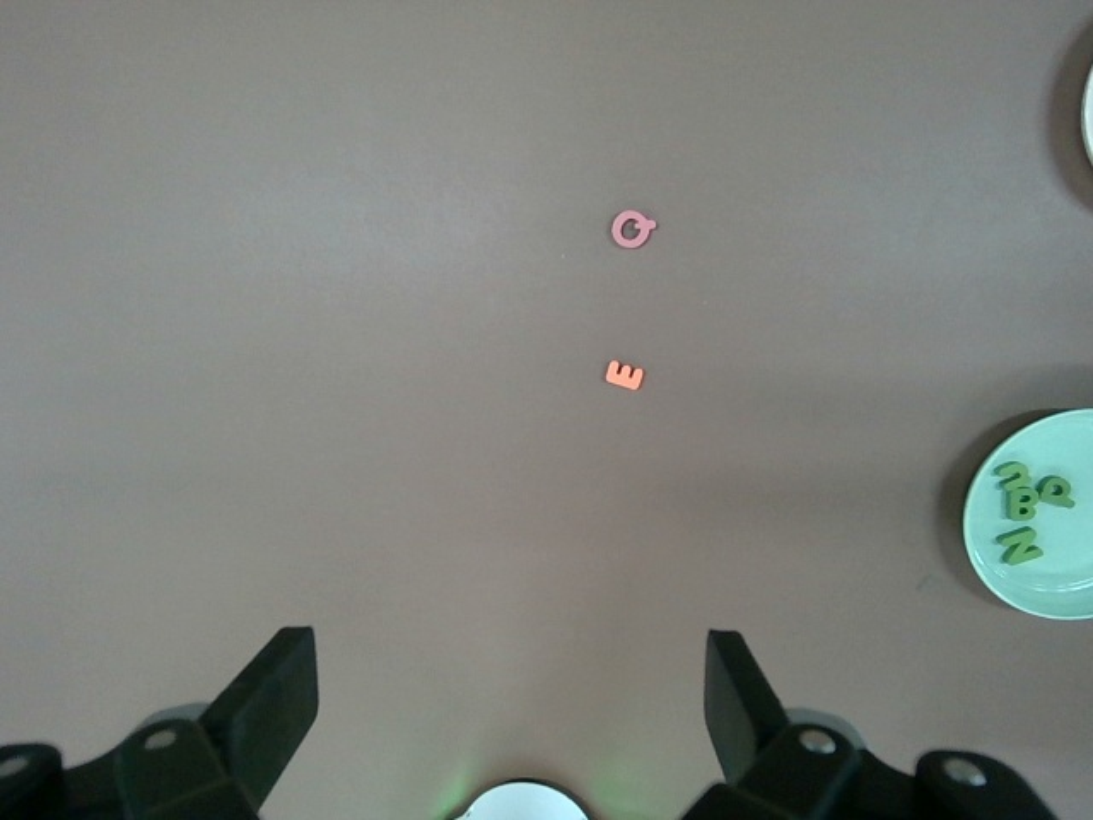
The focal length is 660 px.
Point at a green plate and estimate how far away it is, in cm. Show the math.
Pixel: (1042, 573)
Endpoints: (1027, 426), (1027, 612)
Size in the image = 612 - 426 = 186 px
Real size ≈ 17.5 cm
Depth = focal length × real size / size in the image = 660 × 17.5 / 186 = 62.1 cm
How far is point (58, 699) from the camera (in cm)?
73.8
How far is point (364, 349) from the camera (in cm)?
63.9
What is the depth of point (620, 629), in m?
0.673
